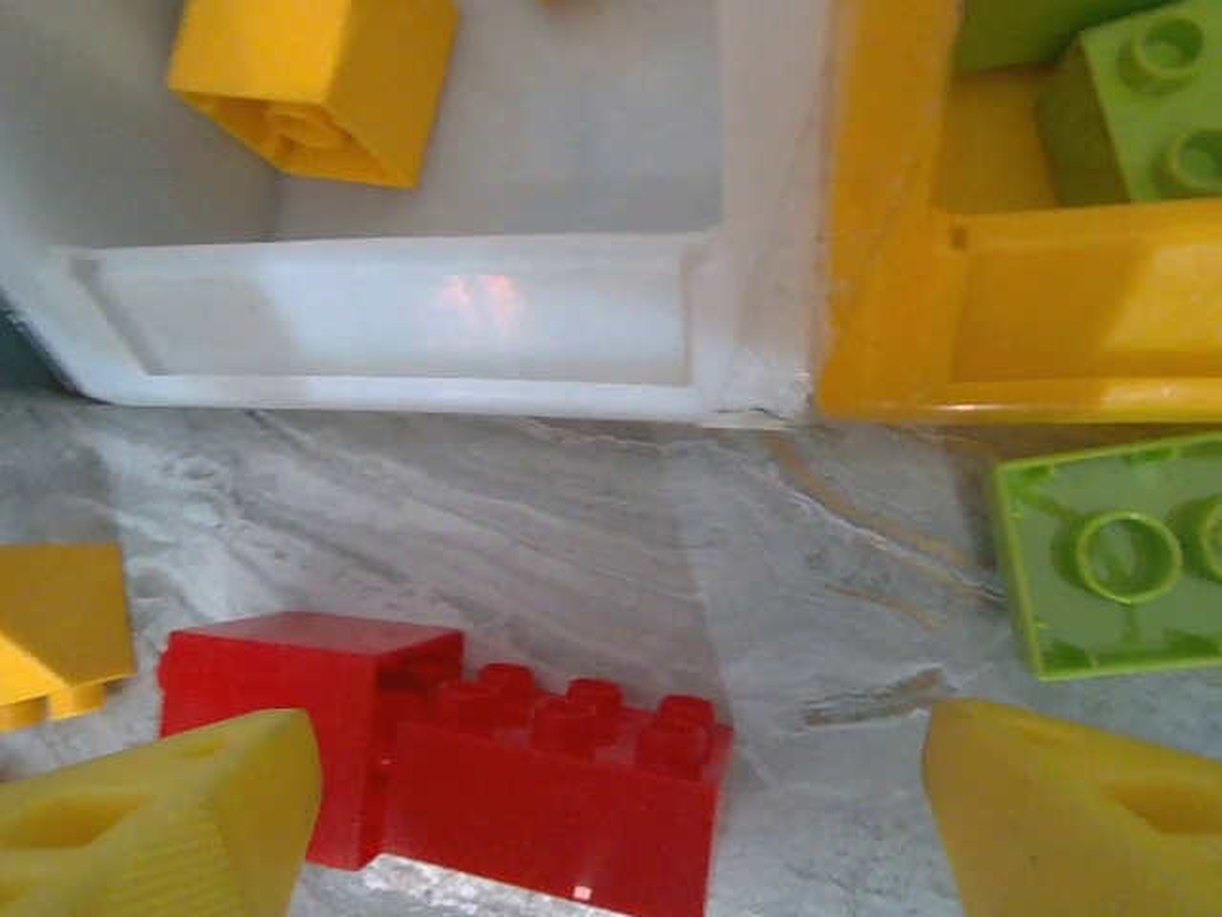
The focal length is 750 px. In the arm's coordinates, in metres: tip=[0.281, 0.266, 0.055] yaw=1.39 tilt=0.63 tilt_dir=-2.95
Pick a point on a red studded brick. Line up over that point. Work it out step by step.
Red studded brick: at (554, 784)
Spot straight below the gripper: (649, 717)
Offset right in the image ~ -0.012 m
Offset up in the image ~ -0.008 m
Image right, in the arm's axes = (cos(yaw), sin(yaw)) = (cos(1.39), sin(1.39)) = (0.180, 0.984)
Image up, in the arm's axes = (-sin(yaw), cos(yaw)) = (-0.984, 0.180)
Move = offset right * image right + offset up * image up = -0.012 * (0.180, 0.984) + (-0.008) * (-0.984, 0.180) = (0.006, -0.013) m
New position = tip + move = (0.281, 0.266) + (0.006, -0.013) = (0.287, 0.253) m
Distance to move = sqrt(0.006**2 + (-0.013)**2) = 0.014 m
Lined up before moving (within 0.02 m)? 0.014 < 0.02, so yes
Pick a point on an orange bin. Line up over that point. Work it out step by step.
Orange bin: at (888, 230)
Spot straight below the gripper: (649, 717)
Offset right in the image ~ 0.034 m
Offset up in the image ~ 0.056 m
Image right, in the arm's axes = (cos(yaw), sin(yaw)) = (cos(1.39), sin(1.39)) = (0.180, 0.984)
Image up, in the arm's axes = (-sin(yaw), cos(yaw)) = (-0.984, 0.180)
Move = offset right * image right + offset up * image up = 0.034 * (0.180, 0.984) + 0.056 * (-0.984, 0.180) = (-0.049, 0.044) m
New position = tip + move = (0.281, 0.266) + (-0.049, 0.044) = (0.232, 0.310) m
Distance to move = sqrt((-0.049)**2 + 0.044**2) = 0.066 m
Lined up before moving (within 0.02 m)? 0.066 >= 0.02, so no
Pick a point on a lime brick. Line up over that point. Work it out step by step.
Lime brick: at (1108, 554)
Spot straight below the gripper: (649, 717)
Offset right in the image ~ 0.067 m
Offset up in the image ~ 0.022 m
Image right, in the arm's axes = (cos(yaw), sin(yaw)) = (cos(1.39), sin(1.39)) = (0.180, 0.984)
Image up, in the arm's axes = (-sin(yaw), cos(yaw)) = (-0.984, 0.180)
Move = offset right * image right + offset up * image up = 0.067 * (0.180, 0.984) + 0.022 * (-0.984, 0.180) = (-0.010, 0.070) m
New position = tip + move = (0.281, 0.266) + (-0.010, 0.070) = (0.271, 0.336) m
Distance to move = sqrt((-0.010)**2 + 0.070**2) = 0.071 m
Lined up before moving (within 0.02 m)? 0.071 >= 0.02, so no
